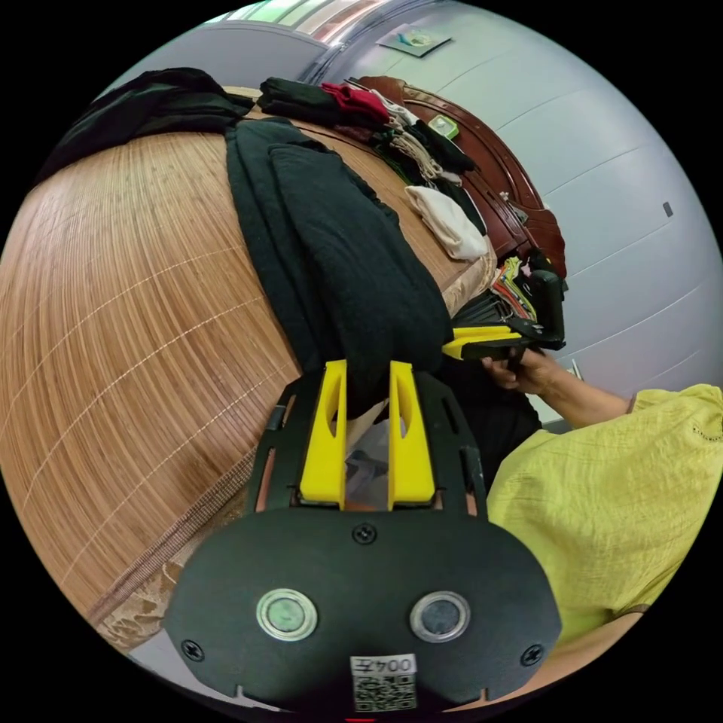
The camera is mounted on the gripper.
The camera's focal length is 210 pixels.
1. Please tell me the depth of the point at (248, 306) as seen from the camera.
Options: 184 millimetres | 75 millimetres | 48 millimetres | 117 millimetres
184 millimetres
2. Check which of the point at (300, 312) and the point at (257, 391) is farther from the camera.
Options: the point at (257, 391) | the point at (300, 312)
the point at (300, 312)
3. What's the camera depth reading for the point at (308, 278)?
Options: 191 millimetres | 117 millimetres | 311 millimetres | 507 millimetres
191 millimetres
